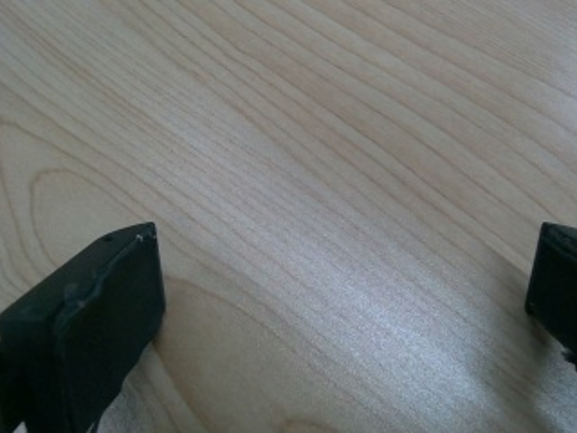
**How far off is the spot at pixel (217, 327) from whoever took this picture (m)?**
~0.098m.

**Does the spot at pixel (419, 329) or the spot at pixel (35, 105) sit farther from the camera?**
The spot at pixel (35, 105).

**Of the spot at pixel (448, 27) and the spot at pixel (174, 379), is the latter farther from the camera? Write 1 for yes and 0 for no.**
0

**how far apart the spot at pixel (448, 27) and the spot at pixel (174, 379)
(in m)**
~0.146m.

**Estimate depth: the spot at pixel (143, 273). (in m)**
~0.080m.

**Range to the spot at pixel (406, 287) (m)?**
~0.099m.

